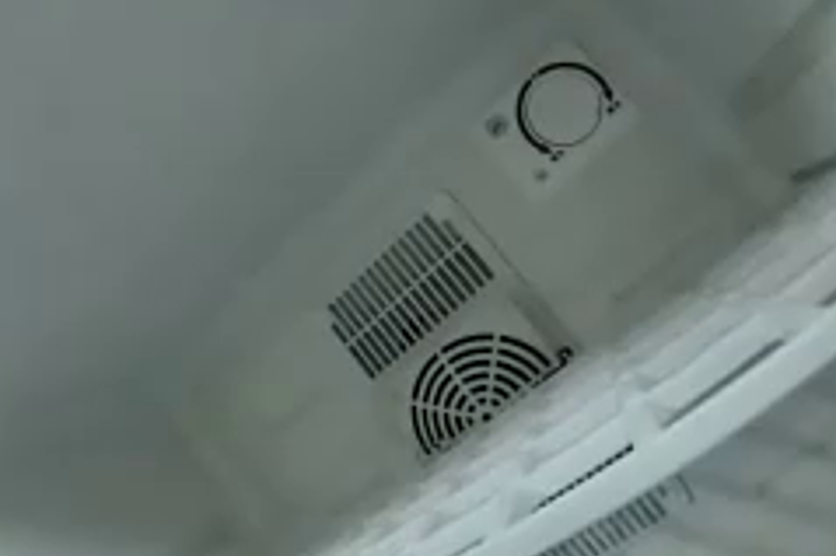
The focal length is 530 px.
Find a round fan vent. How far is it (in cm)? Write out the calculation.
Pixel: (487, 386)
Edges: (410, 421), (524, 340)
Apparent span = sqrt((524 - 410)**2 + (421 - 340)**2) = 140 px
True span ~ 7.2 cm
Depth = focal length * true span / apparent span = 530 * 7.2 / 140 = 27.3 cm
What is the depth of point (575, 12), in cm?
22.0
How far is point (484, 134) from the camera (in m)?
0.24
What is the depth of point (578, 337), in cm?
24.3
